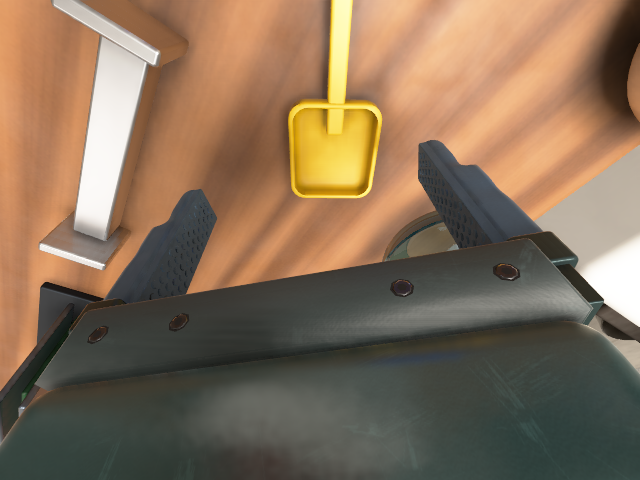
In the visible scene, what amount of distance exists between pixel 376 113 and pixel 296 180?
0.067 metres

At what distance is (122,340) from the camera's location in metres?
0.065

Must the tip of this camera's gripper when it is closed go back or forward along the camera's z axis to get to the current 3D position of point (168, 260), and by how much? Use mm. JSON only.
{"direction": "back", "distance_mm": 37}

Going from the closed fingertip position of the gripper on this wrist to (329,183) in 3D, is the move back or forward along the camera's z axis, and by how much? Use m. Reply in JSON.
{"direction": "forward", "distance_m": 0.055}

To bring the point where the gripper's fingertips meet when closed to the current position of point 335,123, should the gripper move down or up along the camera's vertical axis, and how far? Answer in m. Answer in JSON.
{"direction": "up", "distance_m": 0.039}

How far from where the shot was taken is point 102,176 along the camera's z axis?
17.7cm

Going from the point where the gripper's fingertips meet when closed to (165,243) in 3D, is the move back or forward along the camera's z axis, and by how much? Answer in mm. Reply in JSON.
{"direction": "back", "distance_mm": 33}

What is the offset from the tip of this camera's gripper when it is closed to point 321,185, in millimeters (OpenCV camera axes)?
(6, -10, 56)

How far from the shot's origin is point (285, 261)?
0.259 meters

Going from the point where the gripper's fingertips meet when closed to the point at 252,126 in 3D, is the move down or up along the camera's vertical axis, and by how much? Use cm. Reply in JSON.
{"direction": "up", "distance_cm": 4.2}

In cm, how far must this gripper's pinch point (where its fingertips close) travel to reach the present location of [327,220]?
8.3

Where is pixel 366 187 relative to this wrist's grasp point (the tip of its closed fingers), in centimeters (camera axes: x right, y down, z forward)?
(3.7, -0.7, 4.8)

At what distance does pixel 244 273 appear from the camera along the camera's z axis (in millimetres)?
267

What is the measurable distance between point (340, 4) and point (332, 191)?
10.2 cm

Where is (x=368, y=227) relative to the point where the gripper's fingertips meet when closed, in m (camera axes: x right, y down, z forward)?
(0.045, 0.019, 0.087)

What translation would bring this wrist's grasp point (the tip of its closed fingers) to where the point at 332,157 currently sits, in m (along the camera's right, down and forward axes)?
(0.014, -0.026, 0.043)

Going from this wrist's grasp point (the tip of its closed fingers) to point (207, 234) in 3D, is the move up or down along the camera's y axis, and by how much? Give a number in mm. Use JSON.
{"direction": "down", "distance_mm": 27}

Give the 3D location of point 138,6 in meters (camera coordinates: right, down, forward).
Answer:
(-0.090, -0.115, 0.142)

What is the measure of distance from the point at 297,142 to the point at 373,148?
0.159 feet

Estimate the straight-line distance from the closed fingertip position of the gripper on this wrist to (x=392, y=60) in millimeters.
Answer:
85
